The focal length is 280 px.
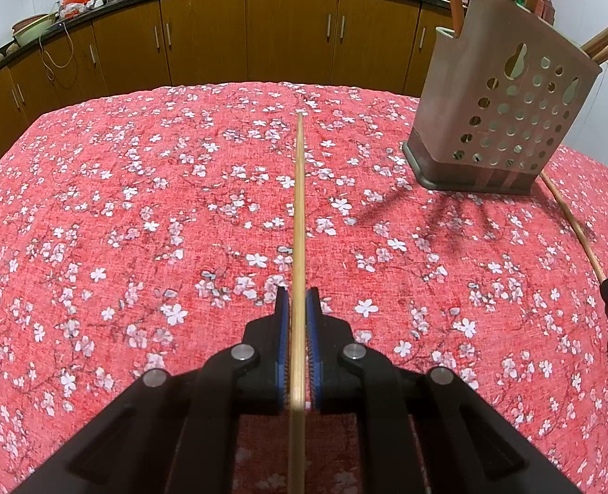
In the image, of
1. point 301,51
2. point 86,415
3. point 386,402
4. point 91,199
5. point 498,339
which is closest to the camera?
point 386,402

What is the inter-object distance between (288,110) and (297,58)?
3.509 ft

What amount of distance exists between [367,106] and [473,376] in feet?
0.81

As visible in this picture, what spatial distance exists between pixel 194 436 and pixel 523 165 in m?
0.26

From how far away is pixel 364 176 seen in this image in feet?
0.61

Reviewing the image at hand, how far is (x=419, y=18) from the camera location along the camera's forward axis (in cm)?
86.4

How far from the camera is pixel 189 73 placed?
1.04 metres

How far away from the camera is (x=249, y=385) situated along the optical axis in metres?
0.07

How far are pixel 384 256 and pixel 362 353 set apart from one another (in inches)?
3.25

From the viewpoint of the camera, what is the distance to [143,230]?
148mm

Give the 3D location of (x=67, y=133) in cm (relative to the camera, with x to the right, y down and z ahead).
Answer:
(-26.0, -12.0, 21.1)

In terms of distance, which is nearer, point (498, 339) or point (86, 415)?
point (86, 415)

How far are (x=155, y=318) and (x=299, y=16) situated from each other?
1237mm

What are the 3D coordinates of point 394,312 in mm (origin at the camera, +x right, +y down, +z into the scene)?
(44, 32, 131)

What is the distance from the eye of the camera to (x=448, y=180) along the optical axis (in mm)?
183

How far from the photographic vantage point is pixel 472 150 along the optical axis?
0.526 feet

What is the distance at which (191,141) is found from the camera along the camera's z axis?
20.0 cm

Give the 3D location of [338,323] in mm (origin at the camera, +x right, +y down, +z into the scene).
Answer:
(11, 25, 90)

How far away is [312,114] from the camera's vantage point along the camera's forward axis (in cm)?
23.1

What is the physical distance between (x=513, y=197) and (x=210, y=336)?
0.813 feet

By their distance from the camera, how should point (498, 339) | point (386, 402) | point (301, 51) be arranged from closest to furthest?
1. point (386, 402)
2. point (498, 339)
3. point (301, 51)

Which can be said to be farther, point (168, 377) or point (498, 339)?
point (498, 339)

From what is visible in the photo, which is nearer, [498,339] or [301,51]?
[498,339]
